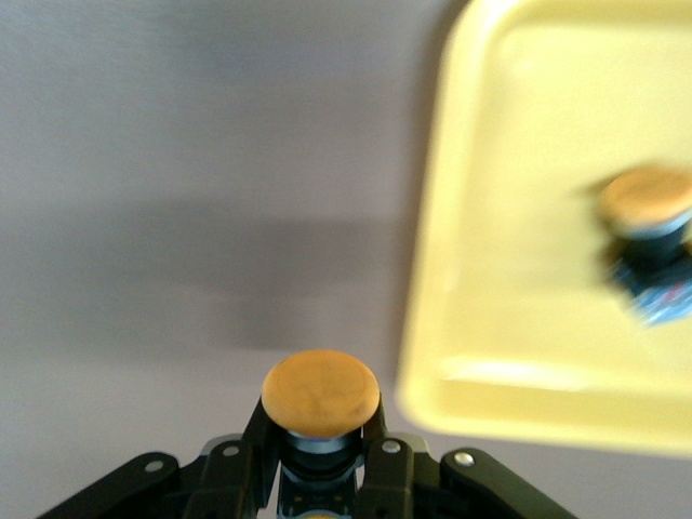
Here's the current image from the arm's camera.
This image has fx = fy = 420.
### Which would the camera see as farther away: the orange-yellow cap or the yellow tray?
yellow tray

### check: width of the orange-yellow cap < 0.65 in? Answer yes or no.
no

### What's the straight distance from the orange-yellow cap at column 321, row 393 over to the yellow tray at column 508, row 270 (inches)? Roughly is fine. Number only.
6

